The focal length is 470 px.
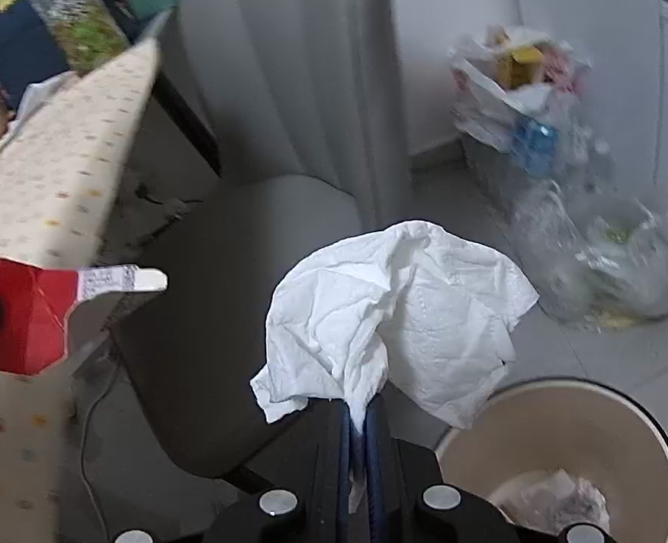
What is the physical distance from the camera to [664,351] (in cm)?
73.1

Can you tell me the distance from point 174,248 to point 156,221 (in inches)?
21.19

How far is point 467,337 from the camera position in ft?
0.438

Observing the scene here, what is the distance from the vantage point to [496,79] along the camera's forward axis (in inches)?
36.85

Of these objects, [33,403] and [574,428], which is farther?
[574,428]

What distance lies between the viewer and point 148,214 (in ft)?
3.903

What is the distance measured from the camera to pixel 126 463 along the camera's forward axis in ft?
3.395

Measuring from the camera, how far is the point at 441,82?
109.8 centimetres

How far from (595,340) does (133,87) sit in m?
0.875

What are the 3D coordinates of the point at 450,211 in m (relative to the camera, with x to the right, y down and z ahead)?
(0.297, -0.154, 1.172)

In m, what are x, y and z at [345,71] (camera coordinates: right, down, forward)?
(0.008, -0.165, 0.364)

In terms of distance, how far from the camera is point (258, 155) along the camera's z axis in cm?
73.8

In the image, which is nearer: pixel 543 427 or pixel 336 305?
pixel 336 305

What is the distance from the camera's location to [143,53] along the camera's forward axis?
1.570ft

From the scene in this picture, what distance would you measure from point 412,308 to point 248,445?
40.9 cm

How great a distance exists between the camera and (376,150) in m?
0.403

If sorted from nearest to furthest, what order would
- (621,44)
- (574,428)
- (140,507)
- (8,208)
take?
(8,208), (574,428), (621,44), (140,507)

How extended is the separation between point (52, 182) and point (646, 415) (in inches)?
20.84

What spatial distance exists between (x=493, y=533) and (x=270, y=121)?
693mm

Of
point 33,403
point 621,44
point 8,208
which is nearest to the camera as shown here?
point 33,403

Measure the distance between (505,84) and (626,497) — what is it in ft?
2.767

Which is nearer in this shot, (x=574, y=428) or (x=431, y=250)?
(x=431, y=250)

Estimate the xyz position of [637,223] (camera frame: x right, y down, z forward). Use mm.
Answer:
(525, -88, 690)
